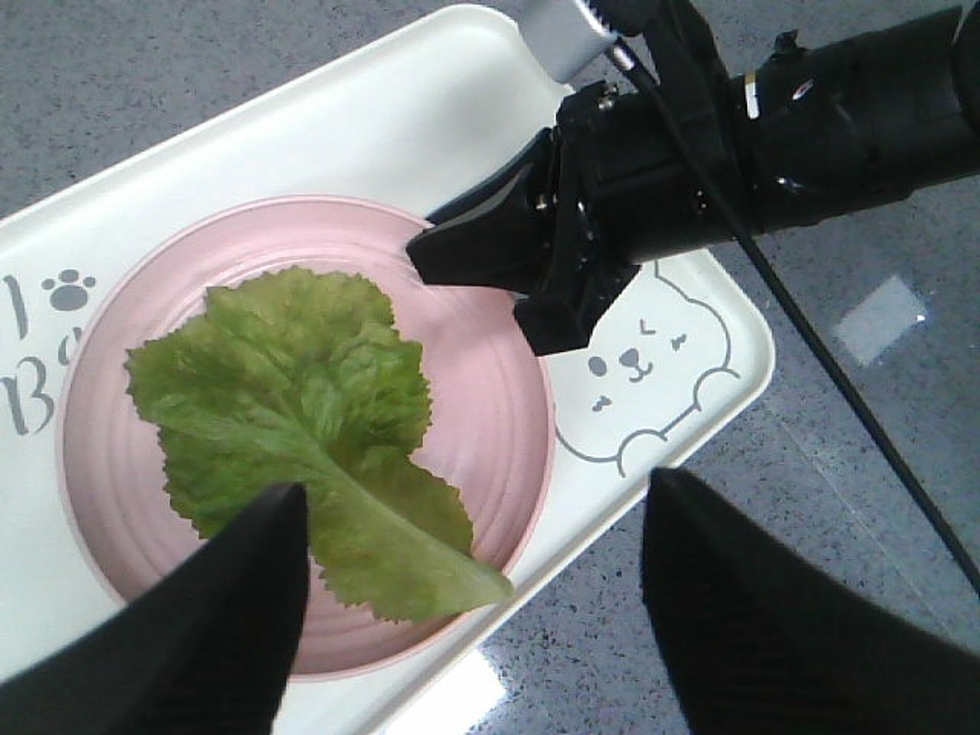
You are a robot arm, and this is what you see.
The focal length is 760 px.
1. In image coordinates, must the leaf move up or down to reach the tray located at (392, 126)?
up
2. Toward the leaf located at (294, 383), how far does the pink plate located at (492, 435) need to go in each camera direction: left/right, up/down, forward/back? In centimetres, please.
8.4 cm to the left, then 2.7 cm up, then 3.5 cm back
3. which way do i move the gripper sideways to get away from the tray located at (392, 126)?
right
